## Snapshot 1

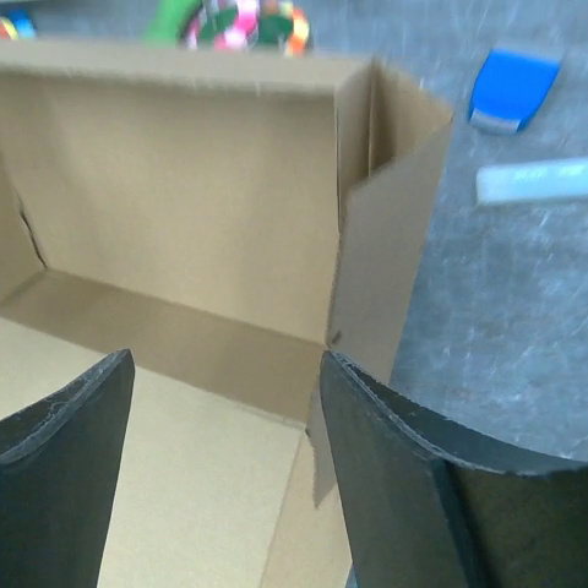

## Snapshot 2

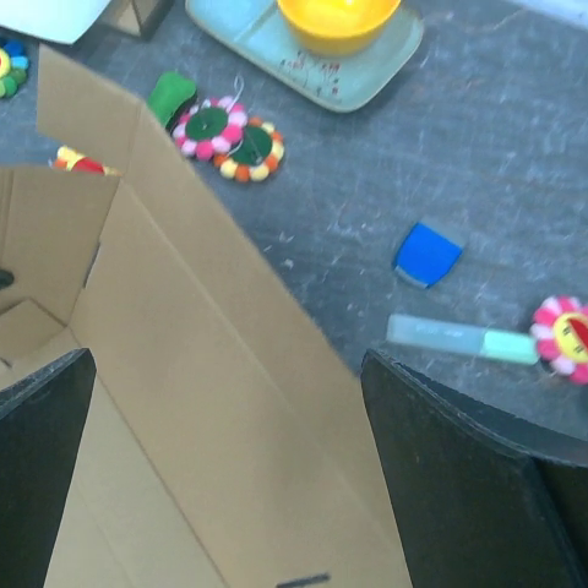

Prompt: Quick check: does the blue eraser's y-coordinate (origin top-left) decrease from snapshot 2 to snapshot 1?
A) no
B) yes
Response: B

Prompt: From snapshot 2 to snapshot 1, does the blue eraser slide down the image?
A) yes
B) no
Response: B

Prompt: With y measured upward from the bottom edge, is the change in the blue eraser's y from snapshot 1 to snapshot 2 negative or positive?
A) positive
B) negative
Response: B

